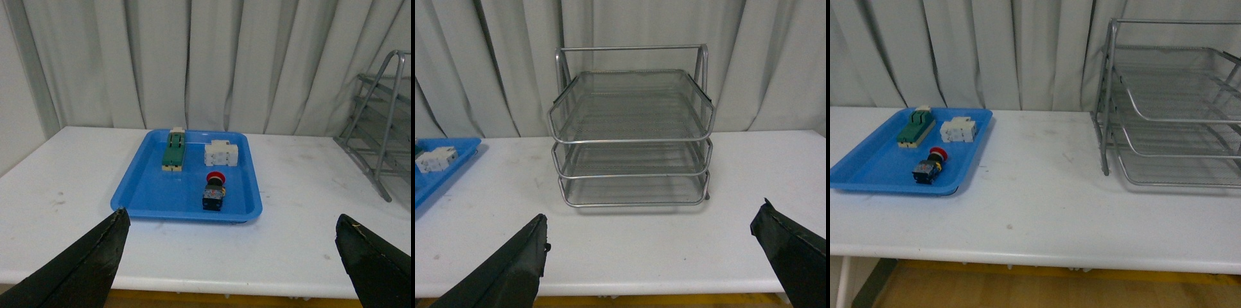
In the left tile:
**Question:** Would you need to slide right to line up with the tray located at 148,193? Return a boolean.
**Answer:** False

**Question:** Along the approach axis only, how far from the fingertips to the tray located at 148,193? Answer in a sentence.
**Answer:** Depth-wise, along the approach, the tray located at 148,193 lies in front of the fingers by 33.0 cm.

